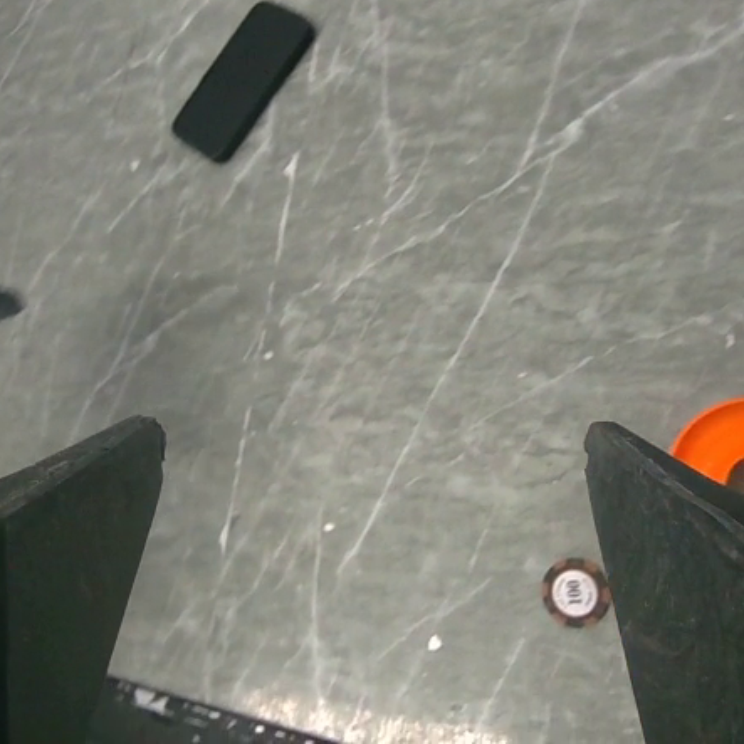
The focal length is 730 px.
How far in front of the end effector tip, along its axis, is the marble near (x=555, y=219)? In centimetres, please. 31.0 cm
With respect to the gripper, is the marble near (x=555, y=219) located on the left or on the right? right
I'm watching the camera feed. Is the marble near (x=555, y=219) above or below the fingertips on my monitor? above
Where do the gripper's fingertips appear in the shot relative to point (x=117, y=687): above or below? above
